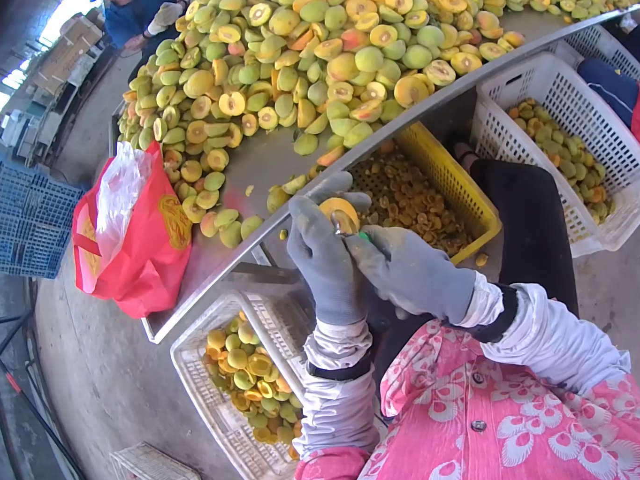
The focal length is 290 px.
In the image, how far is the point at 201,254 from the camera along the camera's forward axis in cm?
64.3

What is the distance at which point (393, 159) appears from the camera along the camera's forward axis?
3.011 feet

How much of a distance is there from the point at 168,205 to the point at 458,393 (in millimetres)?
614

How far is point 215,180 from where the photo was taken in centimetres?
63.2

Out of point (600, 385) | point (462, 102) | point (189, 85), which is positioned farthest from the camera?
point (462, 102)

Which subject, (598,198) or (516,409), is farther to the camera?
(598,198)

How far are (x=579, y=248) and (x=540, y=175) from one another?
14.93 inches

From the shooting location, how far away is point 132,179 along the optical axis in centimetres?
42.4

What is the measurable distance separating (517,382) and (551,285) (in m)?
0.20

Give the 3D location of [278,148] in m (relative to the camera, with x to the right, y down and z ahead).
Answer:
(-0.095, -0.201, 0.612)

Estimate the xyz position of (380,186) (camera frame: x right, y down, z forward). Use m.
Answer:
(0.194, -0.175, 0.916)

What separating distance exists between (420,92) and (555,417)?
547mm

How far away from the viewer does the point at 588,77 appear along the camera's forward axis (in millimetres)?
458

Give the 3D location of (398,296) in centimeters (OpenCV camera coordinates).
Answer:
(7.1, 5.1, 25.1)

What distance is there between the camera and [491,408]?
21.1 cm

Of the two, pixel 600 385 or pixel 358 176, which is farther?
pixel 358 176

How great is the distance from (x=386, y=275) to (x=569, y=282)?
36.8 cm

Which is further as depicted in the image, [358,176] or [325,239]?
[358,176]

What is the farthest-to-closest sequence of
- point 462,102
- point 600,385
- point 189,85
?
point 462,102, point 189,85, point 600,385

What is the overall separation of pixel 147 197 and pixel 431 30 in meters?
0.64

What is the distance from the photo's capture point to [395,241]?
0.845ft

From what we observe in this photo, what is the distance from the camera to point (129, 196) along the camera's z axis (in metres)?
0.41

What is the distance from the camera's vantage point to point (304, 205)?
10.29 inches
